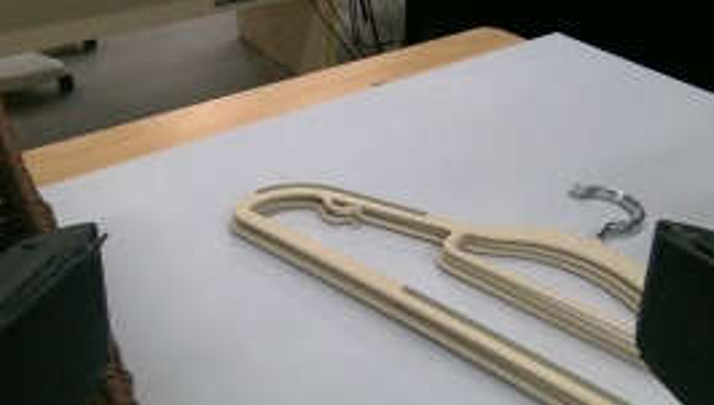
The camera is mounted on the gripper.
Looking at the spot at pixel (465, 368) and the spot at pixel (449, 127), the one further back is the spot at pixel (449, 127).
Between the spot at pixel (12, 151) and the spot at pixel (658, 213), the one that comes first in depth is the spot at pixel (12, 151).
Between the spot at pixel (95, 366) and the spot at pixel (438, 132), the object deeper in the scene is the spot at pixel (438, 132).
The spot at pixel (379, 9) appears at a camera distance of 80 inches.
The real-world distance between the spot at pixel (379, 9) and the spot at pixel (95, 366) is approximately 82 inches.
